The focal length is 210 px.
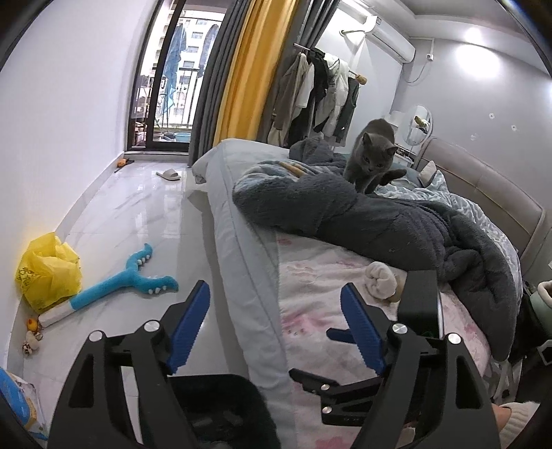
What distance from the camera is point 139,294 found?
651mm

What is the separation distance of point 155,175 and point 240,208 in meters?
1.443

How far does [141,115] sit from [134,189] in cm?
104.7

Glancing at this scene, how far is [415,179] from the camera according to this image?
1402 mm

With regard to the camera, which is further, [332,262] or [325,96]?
[325,96]

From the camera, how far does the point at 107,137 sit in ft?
3.759

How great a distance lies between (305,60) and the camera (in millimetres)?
1345

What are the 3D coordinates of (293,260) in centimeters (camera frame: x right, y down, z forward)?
(3.4, 5.5, 37.0)

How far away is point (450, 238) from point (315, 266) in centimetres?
45.6

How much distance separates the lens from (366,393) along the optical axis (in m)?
0.120

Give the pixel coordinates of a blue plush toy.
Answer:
(124,282)

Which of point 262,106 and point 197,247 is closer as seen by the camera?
point 197,247

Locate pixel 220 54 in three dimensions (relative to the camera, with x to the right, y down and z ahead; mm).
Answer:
(-441, -1425, 1256)

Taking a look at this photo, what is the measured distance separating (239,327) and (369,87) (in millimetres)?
2689

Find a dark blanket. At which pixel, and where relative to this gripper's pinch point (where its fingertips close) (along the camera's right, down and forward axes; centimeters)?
(379, 221), offset (23.4, -5.2, 30.1)

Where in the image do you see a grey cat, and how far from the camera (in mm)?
[373,155], 530 mm

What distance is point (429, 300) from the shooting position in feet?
0.334

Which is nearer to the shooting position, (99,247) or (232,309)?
(232,309)

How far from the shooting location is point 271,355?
0.292 metres

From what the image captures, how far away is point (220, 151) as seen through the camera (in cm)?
99.0

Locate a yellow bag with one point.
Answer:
(47, 272)
